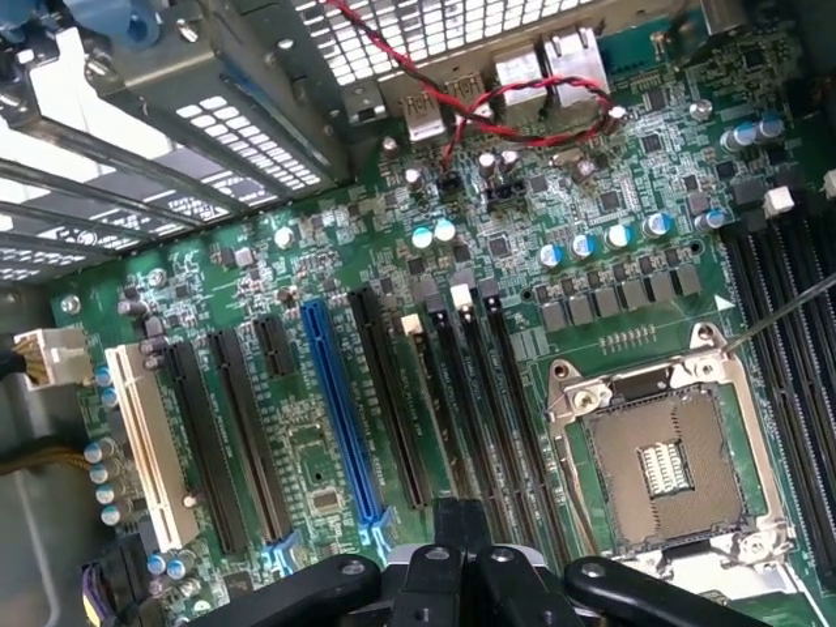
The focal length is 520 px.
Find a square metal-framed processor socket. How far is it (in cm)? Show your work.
Pixel: (665, 463)
Opposite edges: (565, 487), (764, 437)
Size in pixels = √((764 − 565)² + (487 − 437)²) = 205 px
Physical size ≈ 7.8 cm
Distance from the camera = focal length × physical size ÷ size in pixels = 520 × 7.8 ÷ 205 = 19.8 cm
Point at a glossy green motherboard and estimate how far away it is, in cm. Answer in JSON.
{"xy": [315, 457], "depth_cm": 21.6}
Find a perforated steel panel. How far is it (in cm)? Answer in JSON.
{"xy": [431, 32], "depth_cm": 15.4}
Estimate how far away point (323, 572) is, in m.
0.090
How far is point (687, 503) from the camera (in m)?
0.199
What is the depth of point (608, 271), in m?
0.201
